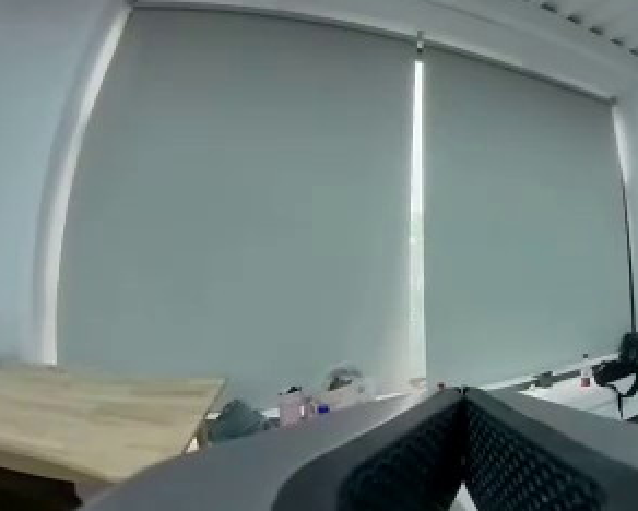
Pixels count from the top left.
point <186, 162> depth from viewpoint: 65.7 inches
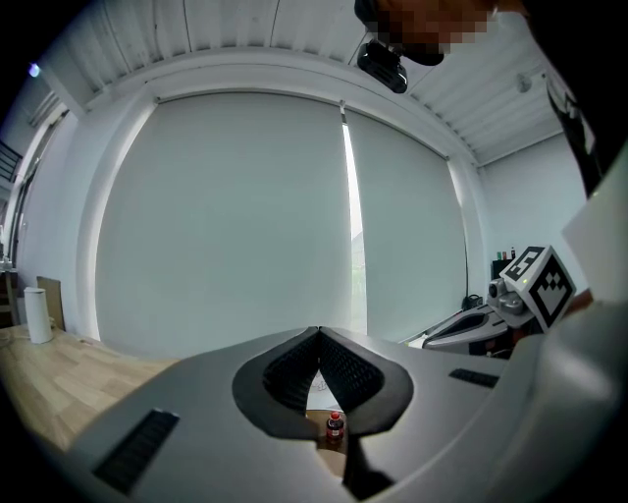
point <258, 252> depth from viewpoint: 30.1 inches
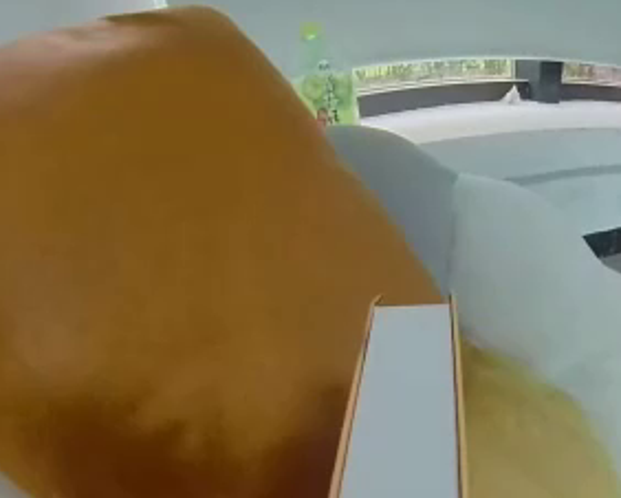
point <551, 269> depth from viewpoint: 14.1 inches
